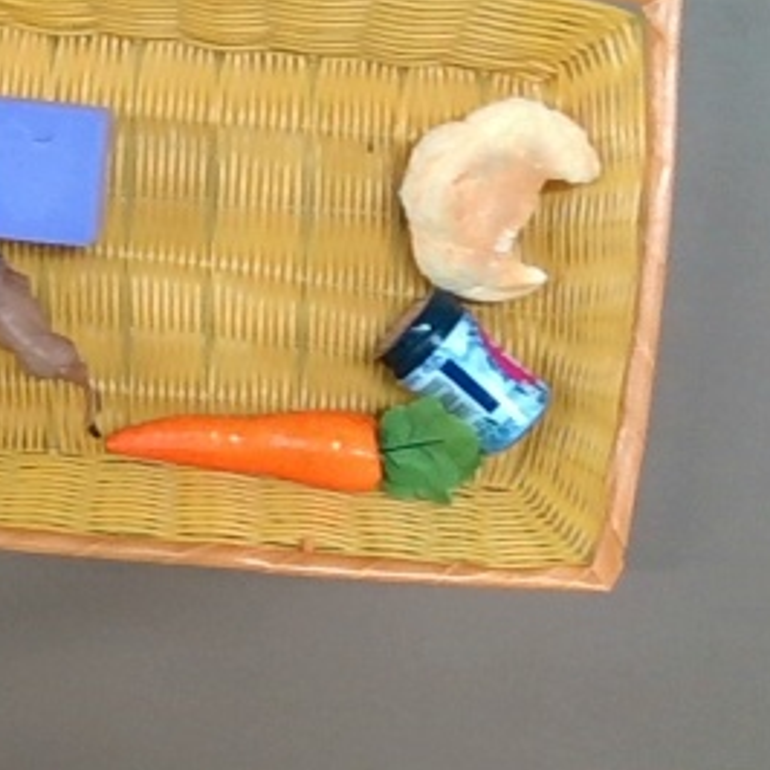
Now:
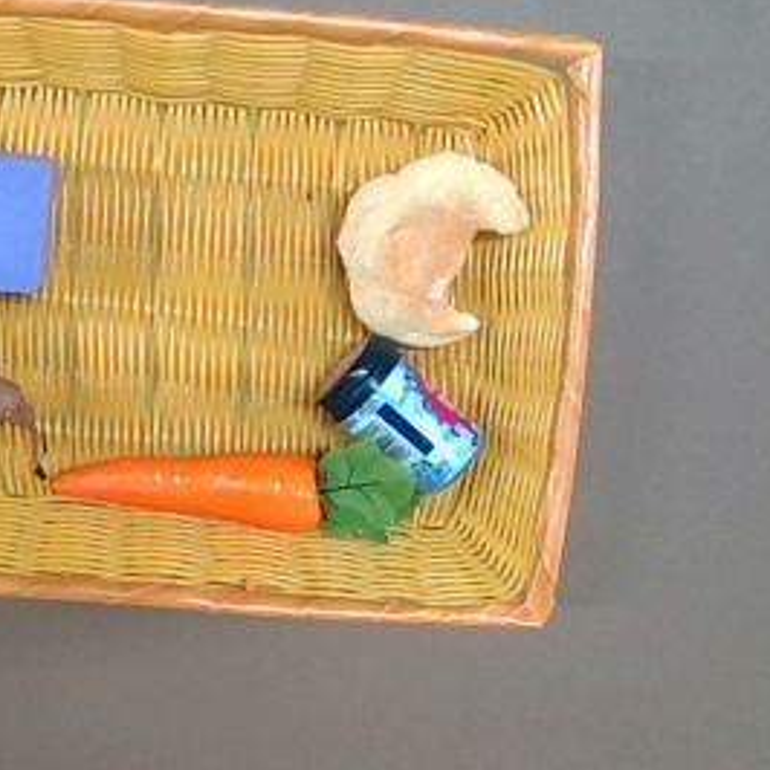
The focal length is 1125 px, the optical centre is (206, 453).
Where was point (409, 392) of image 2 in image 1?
[474, 348]
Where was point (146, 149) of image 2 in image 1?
[202, 98]
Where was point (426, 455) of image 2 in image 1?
[491, 413]
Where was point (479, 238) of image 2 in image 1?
[547, 188]
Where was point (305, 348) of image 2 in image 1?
[365, 304]
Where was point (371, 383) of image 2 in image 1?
[434, 339]
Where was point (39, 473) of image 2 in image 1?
[93, 431]
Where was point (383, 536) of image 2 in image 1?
[445, 498]
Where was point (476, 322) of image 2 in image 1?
[543, 276]
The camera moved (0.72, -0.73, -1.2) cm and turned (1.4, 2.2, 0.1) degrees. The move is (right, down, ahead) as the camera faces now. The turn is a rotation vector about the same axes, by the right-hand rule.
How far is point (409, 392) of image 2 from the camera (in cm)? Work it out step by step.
Same point in image 1: (474, 348)
Lens distortion: small
Corrected for the turn = (474, 348) rotated by (-1.4, -2.2, -0.1) degrees = (428, 376)
Disparity in x = 428 - 409 = 19 px
Pixels from centre = 428 - 206 = 222 px
Depth = (focal length * move right - pixels from centre * move ahead) / disparity = (1125 * 0.72 - 222 * (-1.2)) / 19 = (810 - (-266.4)) / 19 = 1076.4 / 19 = 56.7 cm
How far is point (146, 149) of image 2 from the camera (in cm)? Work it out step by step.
Same point in image 1: (202, 98)
Lens distortion: small
Corrected for the turn = (202, 98) rotated by (-1.4, -2.2, -0.1) degrees = (158, 128)
Disparity in y = 128 - 149 = -21 px
Pixels from centre = 128 - 453 = -325 px
Depth = (focal length * move down - pixels from centre * move ahead) / disparity = (1125 * (-0.73) - (-325) * (-1.2)) / (-21) = (-821.25 - 390) / (-21) = -1211.25 / (-21) = 57.7 cm
